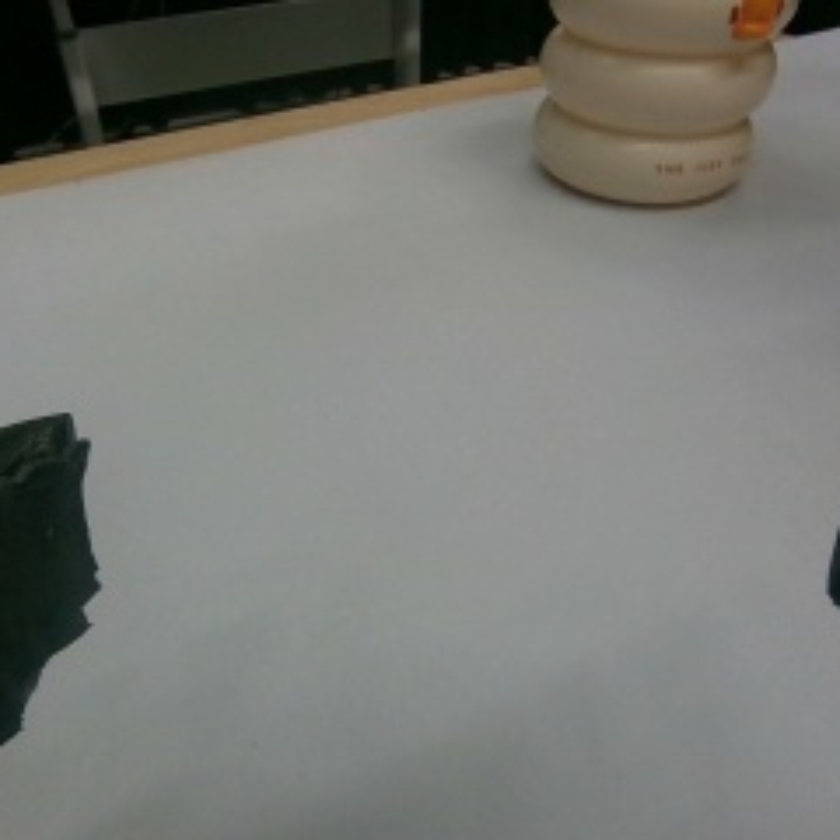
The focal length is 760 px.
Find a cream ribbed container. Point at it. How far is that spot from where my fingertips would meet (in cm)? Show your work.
Where the fingertips would meet: pixel (453, 470), depth ~ 11.4 cm
Cream ribbed container: pixel (659, 64), depth ~ 30.9 cm
Ahead = object depth - fingertip depth = 30.9 - 11.4 = 19.5 cm
Right of the fingertips ~ 10.1 cm
Down from the fingertips ~ -15.3 cm
Straight-line distance = sqrt(ahead**2 + right**2 + down**2) = sqrt(19.5**2 + 10.1**2 + (-15.3)**2) = 26.8 cm
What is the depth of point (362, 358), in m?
0.262
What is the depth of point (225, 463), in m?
0.223
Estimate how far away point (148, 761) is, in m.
0.157
